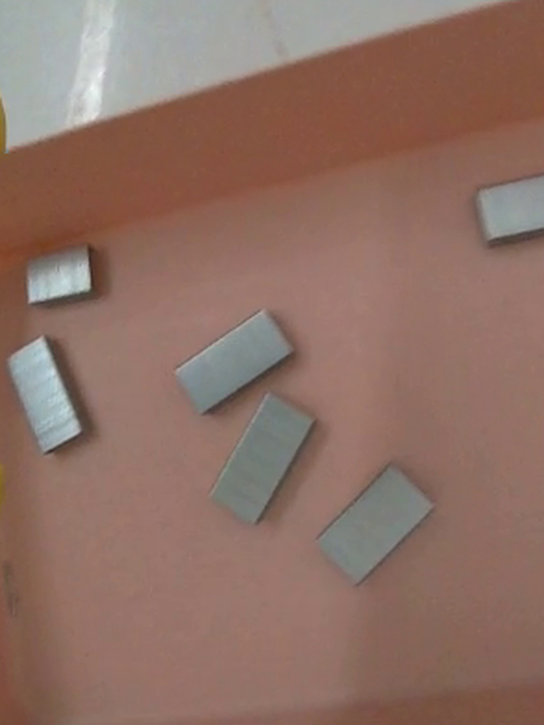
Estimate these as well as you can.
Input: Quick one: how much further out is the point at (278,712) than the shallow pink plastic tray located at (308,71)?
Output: 3 centimetres.
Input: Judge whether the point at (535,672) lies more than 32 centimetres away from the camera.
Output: No.
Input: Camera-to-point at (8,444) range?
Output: 18 centimetres.
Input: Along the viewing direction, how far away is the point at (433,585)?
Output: 16 centimetres.
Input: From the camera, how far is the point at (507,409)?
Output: 16 centimetres.
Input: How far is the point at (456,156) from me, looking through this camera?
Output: 17 centimetres.
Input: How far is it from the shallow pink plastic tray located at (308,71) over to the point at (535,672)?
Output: 13 centimetres.
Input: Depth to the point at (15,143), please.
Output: 19 centimetres.
